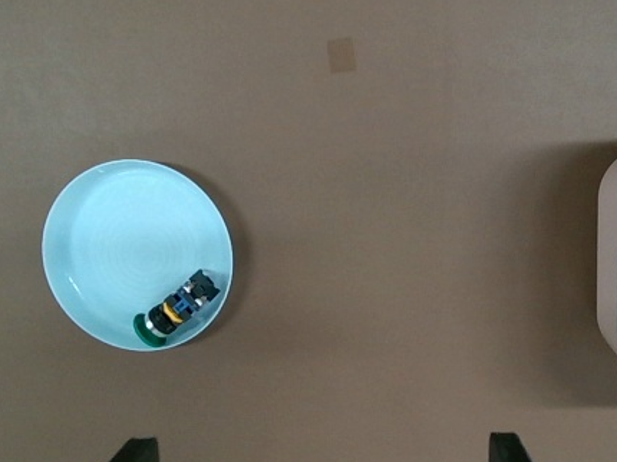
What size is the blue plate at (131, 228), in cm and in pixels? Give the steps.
Real span ~ 18.6 cm
Edges: (68, 185), (207, 324)
Span in the image = sqrt((207 - 68)**2 + (324 - 185)**2) = 197 px
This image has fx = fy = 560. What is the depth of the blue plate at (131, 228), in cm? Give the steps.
Depth = focal length * real span / span in the image = 560 * 18.6 / 197 = 52.9 cm
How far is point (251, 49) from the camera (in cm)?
50.3
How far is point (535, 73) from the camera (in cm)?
49.1
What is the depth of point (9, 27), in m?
0.516
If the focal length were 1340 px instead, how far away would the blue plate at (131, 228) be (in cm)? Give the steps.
Depth = focal length * real span / span in the image = 1340 * 18.6 / 197 = 126.5 cm
